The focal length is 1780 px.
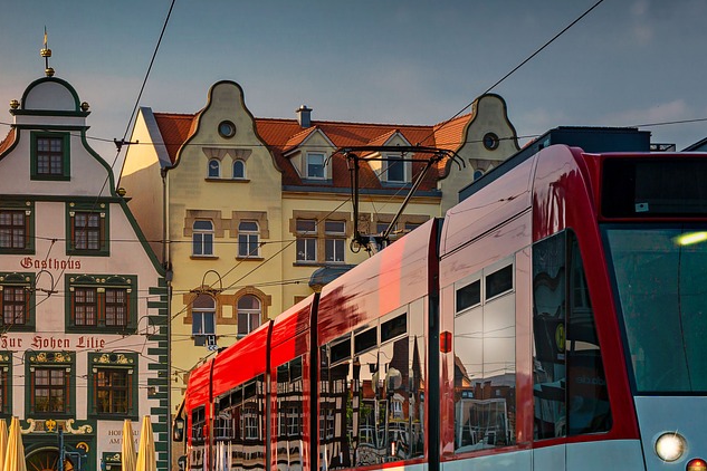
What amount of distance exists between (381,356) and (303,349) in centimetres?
399

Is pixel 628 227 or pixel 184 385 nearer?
pixel 628 227

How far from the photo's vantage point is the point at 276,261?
61.2 metres

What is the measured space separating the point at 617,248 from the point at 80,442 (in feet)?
158

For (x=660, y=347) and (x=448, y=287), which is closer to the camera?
(x=660, y=347)

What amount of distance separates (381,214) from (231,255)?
18.0 feet

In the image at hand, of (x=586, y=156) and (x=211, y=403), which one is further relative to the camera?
(x=211, y=403)

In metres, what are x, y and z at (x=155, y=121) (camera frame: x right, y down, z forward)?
(-7.05, -4.08, 63.71)

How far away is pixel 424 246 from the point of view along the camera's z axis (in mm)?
17121

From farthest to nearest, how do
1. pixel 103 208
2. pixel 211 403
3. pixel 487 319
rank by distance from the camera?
pixel 103 208 → pixel 211 403 → pixel 487 319

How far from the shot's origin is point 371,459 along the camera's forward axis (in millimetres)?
18566

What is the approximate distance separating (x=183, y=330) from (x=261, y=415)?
3588 cm

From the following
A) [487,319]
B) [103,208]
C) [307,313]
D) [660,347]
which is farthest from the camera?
[103,208]

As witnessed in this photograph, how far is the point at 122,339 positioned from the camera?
196 ft

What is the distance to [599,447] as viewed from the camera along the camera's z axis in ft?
41.7

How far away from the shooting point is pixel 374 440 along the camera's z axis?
18.4m

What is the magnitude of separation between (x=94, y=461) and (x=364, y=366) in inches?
1642

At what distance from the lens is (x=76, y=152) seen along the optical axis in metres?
59.9

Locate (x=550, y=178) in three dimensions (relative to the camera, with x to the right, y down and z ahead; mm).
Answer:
(1513, -442, 13776)

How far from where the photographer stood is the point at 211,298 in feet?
199

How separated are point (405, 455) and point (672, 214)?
5.02 metres

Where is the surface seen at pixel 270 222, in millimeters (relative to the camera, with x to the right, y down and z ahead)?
(-2834, -439, 61204)

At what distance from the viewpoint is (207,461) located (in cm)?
3070
